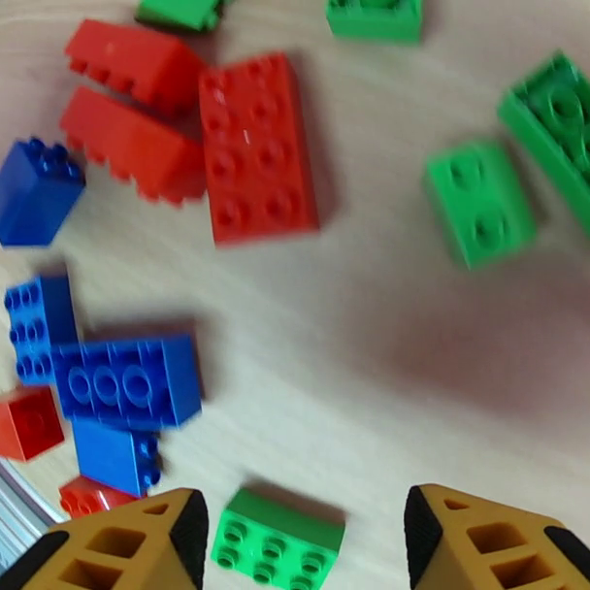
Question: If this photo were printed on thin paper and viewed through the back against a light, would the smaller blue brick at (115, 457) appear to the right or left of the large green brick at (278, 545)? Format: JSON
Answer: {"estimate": "right"}

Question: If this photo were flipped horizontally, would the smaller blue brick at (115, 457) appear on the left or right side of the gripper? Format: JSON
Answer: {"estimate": "right"}

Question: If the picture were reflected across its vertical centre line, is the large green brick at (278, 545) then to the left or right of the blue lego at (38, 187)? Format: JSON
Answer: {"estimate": "left"}

